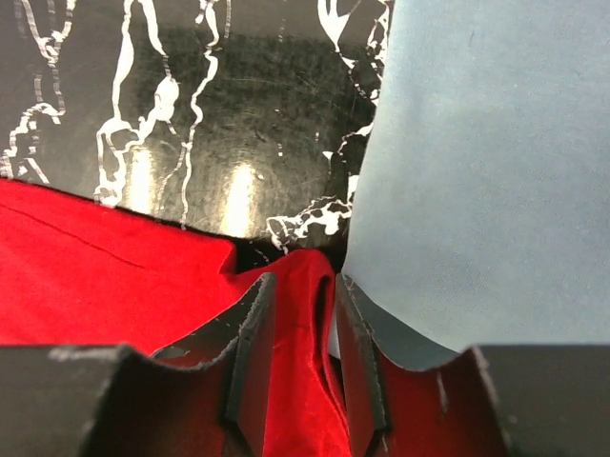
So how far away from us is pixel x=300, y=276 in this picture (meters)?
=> Roughly 0.173 metres
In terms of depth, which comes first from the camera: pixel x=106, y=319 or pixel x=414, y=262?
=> Pixel x=414, y=262
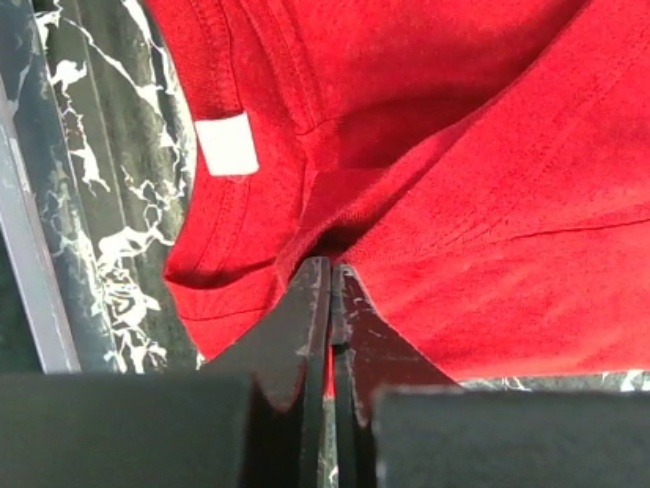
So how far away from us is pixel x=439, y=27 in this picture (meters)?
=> Roughly 0.227 metres
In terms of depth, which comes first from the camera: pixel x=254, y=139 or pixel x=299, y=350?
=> Pixel x=299, y=350
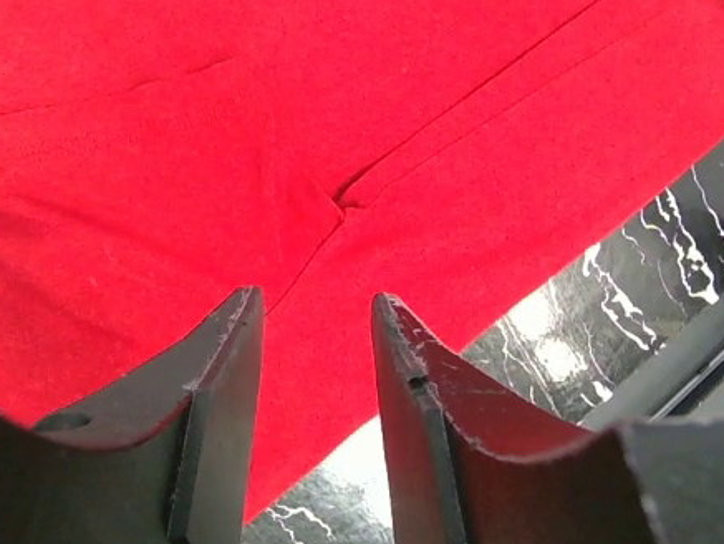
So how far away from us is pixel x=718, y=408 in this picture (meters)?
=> Roughly 0.432 metres
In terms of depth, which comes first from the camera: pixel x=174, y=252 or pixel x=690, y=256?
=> Pixel x=174, y=252
